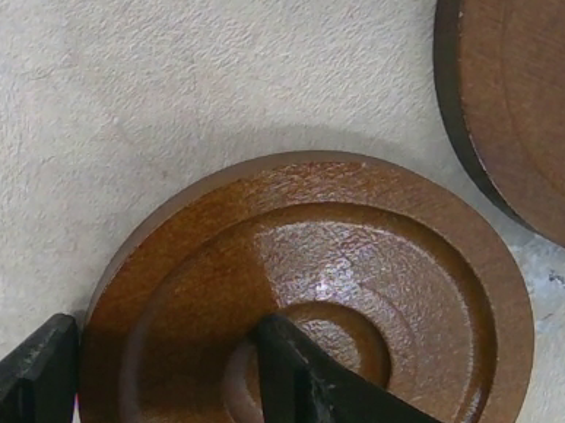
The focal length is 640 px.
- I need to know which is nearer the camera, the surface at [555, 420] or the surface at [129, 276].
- The surface at [129, 276]
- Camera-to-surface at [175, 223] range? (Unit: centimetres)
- About 13.3 cm
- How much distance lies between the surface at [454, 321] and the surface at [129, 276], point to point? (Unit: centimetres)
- About 7.7 cm
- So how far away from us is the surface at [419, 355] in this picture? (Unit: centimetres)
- About 15.6 cm
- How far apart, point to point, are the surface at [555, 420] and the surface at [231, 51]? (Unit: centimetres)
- About 13.3 cm
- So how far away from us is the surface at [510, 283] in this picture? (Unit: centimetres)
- About 15.4 cm
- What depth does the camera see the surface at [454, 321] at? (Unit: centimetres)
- About 15.6 cm
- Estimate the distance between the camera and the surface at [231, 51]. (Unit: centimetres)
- About 13.8 cm
